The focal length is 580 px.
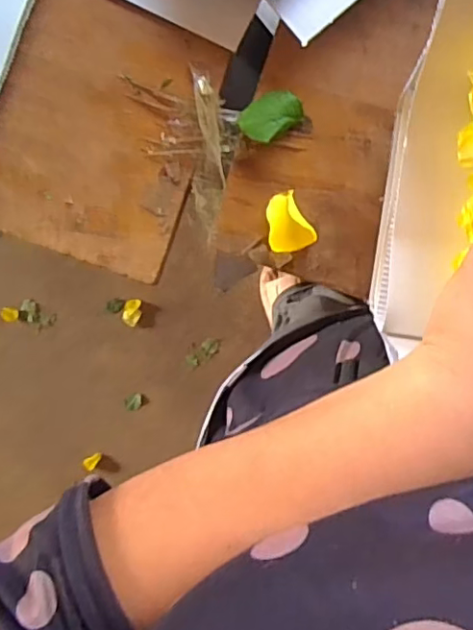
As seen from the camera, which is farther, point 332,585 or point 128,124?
point 128,124

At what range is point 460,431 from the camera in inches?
8.16

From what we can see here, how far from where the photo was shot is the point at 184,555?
22.4 centimetres

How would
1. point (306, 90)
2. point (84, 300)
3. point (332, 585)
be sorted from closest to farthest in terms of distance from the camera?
point (332, 585), point (306, 90), point (84, 300)

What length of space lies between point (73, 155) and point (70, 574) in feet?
1.043

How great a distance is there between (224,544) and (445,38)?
0.224m

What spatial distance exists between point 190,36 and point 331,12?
0.110 m

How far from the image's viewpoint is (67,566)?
0.234m

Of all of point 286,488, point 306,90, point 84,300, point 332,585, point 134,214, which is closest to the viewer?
point 332,585

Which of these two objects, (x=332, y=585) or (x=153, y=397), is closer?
(x=332, y=585)

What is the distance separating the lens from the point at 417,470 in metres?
0.208

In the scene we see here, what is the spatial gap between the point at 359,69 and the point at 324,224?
0.390 feet

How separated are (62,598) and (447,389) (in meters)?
0.156

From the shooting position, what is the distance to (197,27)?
0.410 meters

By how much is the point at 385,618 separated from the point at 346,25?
0.371 m

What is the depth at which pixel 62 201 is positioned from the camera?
456 mm

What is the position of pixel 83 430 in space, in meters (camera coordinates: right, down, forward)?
(-0.329, 0.237, 1.361)

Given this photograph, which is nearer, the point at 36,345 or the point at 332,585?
the point at 332,585

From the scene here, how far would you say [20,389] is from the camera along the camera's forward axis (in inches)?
54.01

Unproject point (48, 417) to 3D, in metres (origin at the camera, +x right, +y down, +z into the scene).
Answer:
(-0.407, 0.209, 1.370)

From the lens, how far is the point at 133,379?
1348 mm

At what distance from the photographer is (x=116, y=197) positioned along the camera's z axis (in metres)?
0.449

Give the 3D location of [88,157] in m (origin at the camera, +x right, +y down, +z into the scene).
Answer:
(-0.115, -0.126, 0.450)
